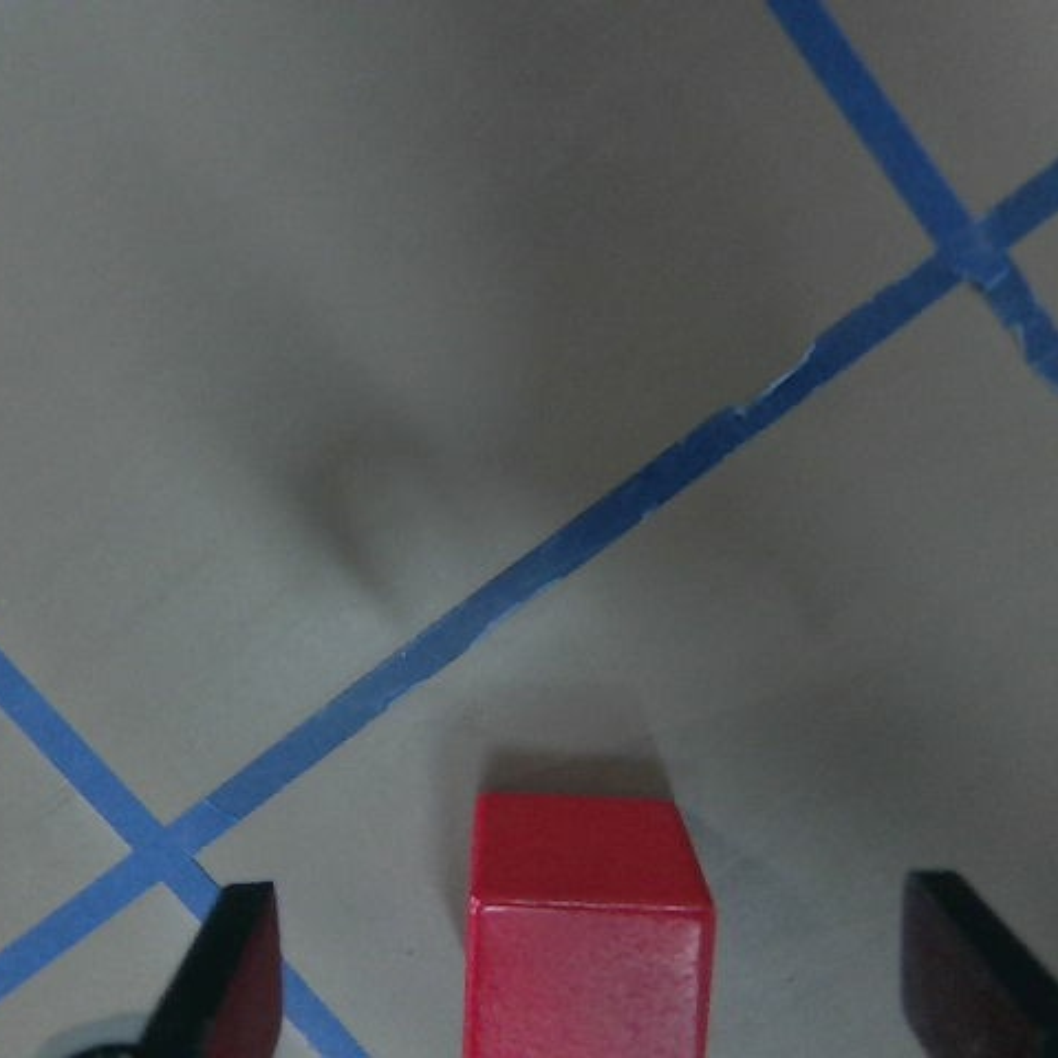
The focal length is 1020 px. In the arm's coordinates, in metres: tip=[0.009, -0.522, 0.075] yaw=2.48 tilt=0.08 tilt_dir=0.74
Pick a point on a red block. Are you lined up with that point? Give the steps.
Red block: at (587, 913)
Where the gripper would land: (561, 715)
Offset right in the picture: about 0.003 m
Offset up in the picture: about -0.022 m
Picture right, in the arm's axes = (cos(yaw), sin(yaw)) = (cos(2.48), sin(2.48)) = (-0.789, 0.614)
Picture up, in the arm's axes = (-sin(yaw), cos(yaw)) = (-0.614, -0.789)
Move = offset right * picture right + offset up * picture up = 0.003 * (-0.789, 0.614) + (-0.022) * (-0.614, -0.789) = (0.011, 0.019) m
New position = tip + move = (0.009, -0.522) + (0.011, 0.019) = (0.020, -0.503) m
Length of the move = sqrt(0.011^2 + 0.019^2) = 0.022 m
Lined up (within 0.02 m)? 0.022 >= 0.02, so no
